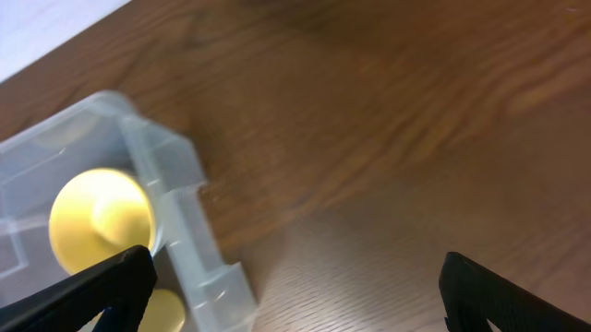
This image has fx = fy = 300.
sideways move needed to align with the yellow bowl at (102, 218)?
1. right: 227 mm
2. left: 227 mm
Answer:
2
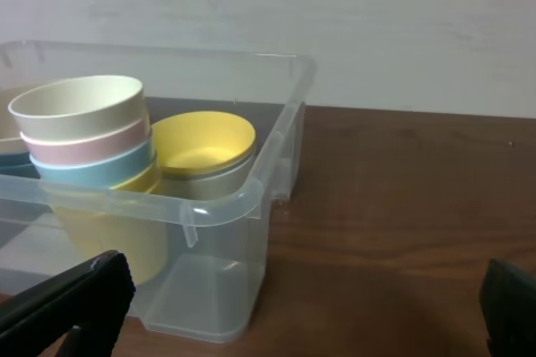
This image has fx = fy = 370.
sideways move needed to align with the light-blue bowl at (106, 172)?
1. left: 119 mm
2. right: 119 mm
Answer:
1
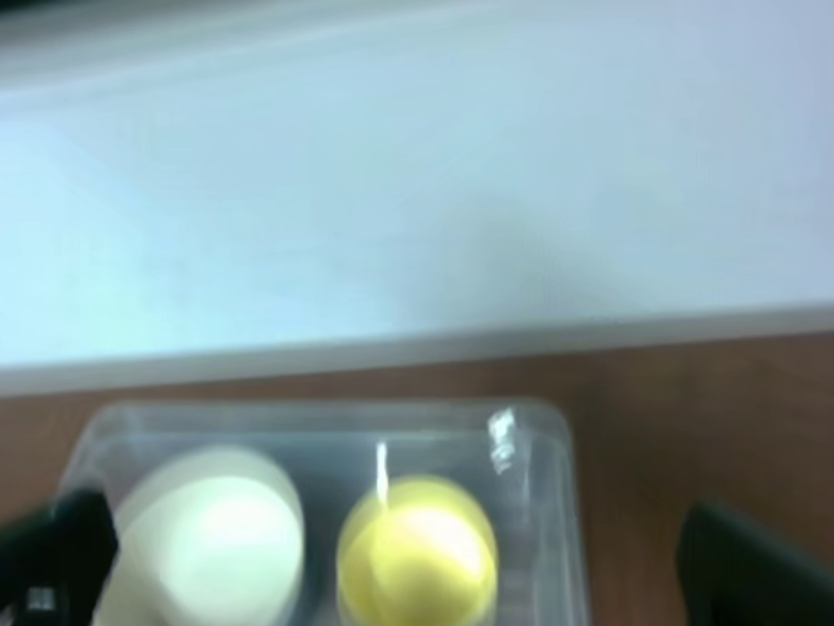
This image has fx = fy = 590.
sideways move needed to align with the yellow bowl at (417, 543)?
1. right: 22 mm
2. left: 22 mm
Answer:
1
